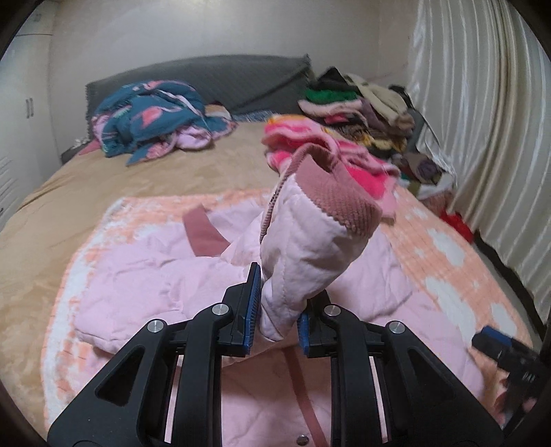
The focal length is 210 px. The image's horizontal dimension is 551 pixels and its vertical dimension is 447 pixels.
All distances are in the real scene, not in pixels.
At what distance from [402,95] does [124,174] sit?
2.19 m

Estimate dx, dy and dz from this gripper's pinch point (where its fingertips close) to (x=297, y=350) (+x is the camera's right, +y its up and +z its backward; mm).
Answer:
(28, -127, -94)

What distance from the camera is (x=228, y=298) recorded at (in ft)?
0.28

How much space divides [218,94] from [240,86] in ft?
0.65

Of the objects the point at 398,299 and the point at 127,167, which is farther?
the point at 127,167

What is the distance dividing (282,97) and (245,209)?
1638mm

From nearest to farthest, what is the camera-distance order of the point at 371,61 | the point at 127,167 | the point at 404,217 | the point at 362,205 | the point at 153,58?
the point at 362,205
the point at 404,217
the point at 127,167
the point at 153,58
the point at 371,61

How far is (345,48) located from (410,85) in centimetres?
81.5

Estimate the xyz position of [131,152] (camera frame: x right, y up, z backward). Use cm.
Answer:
(-81.7, 37.8, -95.9)

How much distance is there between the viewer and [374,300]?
26.6 centimetres

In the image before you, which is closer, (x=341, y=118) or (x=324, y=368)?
(x=324, y=368)

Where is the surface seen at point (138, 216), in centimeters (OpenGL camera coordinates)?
(-36.0, 0.8, -47.5)

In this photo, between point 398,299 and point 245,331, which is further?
point 398,299

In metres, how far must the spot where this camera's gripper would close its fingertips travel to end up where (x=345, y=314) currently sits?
0.07

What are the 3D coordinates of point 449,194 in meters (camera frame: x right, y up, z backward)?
(1.264, 0.179, -1.149)

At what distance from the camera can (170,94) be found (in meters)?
1.03

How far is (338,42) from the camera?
5.152ft

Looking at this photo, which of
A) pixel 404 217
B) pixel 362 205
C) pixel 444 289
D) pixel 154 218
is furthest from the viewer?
pixel 404 217

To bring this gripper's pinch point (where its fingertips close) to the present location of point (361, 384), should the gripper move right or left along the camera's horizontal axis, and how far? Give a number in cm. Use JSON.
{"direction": "right", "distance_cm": 2.3}

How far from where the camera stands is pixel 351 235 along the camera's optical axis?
6.0cm

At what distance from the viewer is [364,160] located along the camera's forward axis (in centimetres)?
69.2

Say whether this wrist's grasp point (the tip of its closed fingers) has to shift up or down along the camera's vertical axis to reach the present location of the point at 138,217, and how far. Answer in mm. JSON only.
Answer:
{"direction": "up", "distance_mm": 39}

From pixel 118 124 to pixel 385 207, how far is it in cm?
141.0

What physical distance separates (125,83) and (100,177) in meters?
1.28

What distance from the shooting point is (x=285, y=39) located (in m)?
1.51

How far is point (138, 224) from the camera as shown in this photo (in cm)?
44.9

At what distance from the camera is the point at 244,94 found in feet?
5.27
